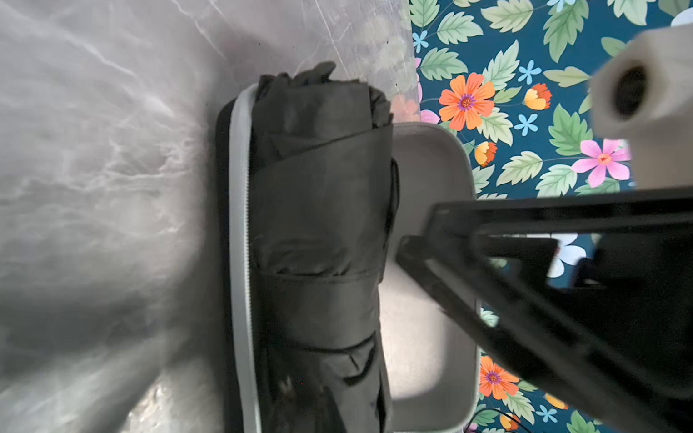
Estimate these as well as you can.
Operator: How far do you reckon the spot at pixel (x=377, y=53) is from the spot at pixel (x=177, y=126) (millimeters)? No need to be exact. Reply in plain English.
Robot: About 291 mm.
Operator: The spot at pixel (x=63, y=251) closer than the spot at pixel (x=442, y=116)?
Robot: Yes.
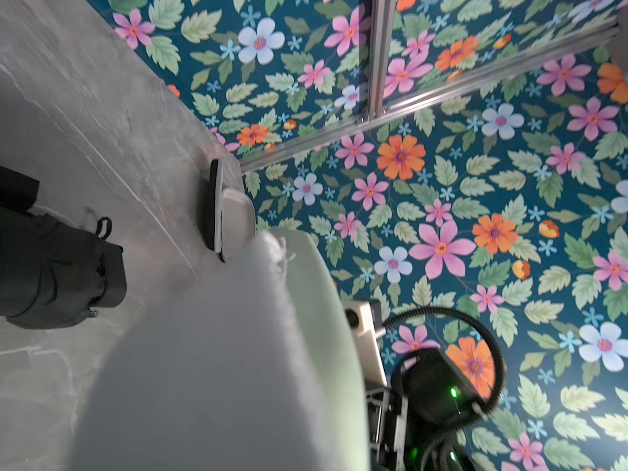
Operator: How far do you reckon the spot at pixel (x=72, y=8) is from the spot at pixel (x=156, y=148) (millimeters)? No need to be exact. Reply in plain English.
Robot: About 174 mm.
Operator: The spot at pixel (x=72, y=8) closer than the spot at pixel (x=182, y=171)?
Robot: Yes.
